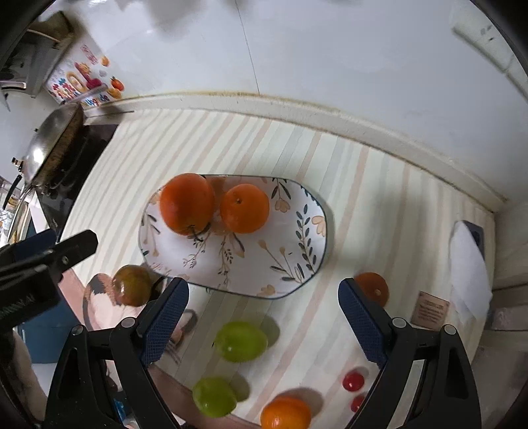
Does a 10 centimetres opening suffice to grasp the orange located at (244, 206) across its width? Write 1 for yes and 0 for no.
1
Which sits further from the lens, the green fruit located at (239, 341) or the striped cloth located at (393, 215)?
the striped cloth
